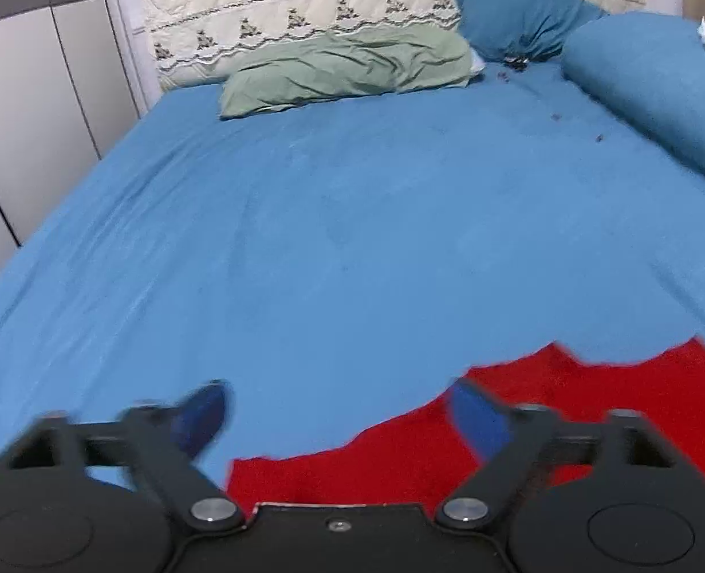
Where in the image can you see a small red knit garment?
(602, 408)

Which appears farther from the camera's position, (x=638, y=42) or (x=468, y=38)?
(x=468, y=38)

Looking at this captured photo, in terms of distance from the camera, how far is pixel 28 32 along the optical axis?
0.72 metres

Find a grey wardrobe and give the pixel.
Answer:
(12, 65)

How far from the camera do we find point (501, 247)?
437 millimetres

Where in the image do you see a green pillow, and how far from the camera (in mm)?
[345,70], 909 mm

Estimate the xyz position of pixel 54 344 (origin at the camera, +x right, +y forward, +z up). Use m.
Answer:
(-0.338, 0.397, -0.066)

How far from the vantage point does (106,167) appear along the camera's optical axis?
76.1 centimetres

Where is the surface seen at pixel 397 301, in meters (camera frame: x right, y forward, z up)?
(0.042, 0.395, -0.014)

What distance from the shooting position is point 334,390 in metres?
0.33

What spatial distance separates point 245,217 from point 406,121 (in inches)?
15.34

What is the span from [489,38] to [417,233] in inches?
36.39

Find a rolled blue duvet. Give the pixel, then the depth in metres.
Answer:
[688,110], 0.491 metres

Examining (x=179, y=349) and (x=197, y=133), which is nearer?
(x=179, y=349)

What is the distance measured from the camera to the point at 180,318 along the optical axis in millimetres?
412

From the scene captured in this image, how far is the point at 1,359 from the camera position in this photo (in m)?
0.38

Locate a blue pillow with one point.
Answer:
(522, 16)

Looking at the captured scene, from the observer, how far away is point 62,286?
1.562ft

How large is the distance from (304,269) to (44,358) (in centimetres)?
31.6

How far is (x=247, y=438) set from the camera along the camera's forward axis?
30.1 centimetres

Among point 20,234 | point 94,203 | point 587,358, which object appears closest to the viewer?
point 587,358

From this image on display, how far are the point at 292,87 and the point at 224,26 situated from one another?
502mm

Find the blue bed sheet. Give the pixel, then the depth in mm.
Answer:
[345,214], 527 mm
